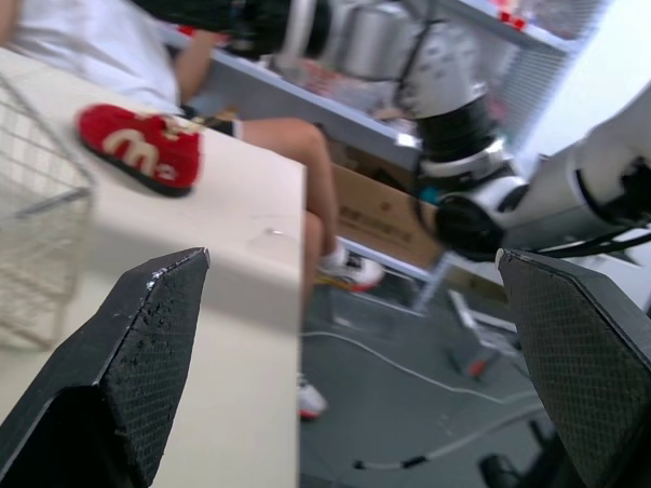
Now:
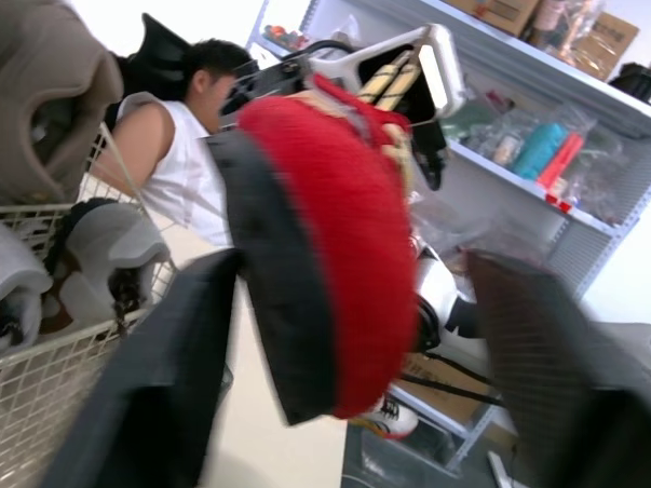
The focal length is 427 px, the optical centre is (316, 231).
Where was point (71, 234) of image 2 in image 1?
out of view
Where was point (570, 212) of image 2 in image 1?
[524, 29]
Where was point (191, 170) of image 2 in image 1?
[72, 10]
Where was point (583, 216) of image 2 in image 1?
[538, 32]
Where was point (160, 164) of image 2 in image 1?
[24, 5]
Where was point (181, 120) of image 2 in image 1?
out of view
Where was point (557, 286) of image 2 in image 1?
on the gripper
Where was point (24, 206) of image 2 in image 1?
out of view
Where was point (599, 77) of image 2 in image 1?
out of view
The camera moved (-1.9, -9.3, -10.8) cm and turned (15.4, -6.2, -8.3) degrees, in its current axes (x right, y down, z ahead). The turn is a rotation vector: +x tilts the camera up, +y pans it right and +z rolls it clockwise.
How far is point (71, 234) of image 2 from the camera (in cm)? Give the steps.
Same point in image 1: out of view, so can't triangulate
Depth ≈ 26.6 cm
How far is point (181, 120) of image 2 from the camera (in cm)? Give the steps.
Same point in image 1: out of view, so can't triangulate
Depth ≈ 105.2 cm
